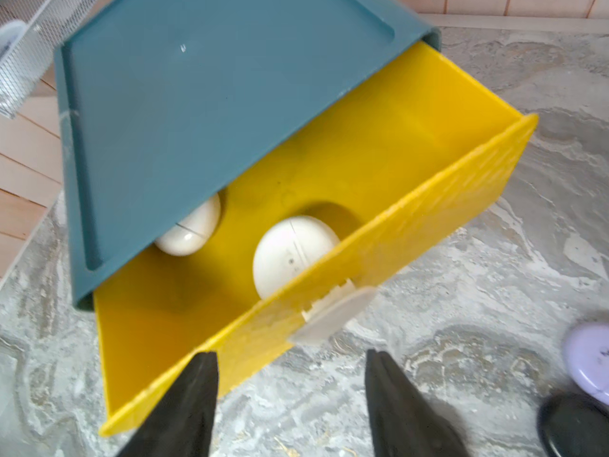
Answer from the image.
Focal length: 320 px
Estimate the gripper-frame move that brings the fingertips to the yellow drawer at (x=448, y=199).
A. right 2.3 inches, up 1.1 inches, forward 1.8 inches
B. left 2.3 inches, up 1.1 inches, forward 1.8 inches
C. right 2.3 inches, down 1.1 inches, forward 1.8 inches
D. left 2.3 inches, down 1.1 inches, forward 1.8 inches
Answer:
A.
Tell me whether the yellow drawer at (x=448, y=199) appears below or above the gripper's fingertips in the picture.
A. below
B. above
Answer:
B.
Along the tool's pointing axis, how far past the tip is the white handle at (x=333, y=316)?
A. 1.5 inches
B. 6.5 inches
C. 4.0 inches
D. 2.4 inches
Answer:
A.
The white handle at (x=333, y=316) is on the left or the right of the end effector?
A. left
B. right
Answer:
B.
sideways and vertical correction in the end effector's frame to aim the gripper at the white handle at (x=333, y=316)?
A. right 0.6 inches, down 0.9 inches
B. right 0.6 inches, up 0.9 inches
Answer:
A.
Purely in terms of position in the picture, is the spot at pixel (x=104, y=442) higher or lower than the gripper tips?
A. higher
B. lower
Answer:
B.
